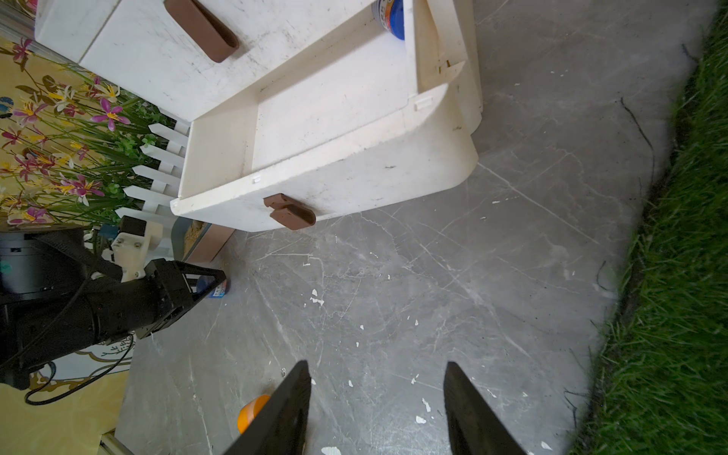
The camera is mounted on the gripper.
Q1. Where in the image do you see a grey floor, and how far from the camera (in mm)? If it isn't there, say "unknown".
A1. (433, 275), 252 mm

Q2. Give a pixel on a blue can, and its distance along the optical axis in mm. If it isn't there, say "unknown".
A2. (391, 15), 208 mm

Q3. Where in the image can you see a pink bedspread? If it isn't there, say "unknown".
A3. unknown

Q4. Point to the open drawer, then give the depth in mm. If it isn't there, say "unknown".
A4. (334, 98), 256 mm

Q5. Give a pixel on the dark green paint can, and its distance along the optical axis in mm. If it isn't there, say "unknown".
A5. unknown

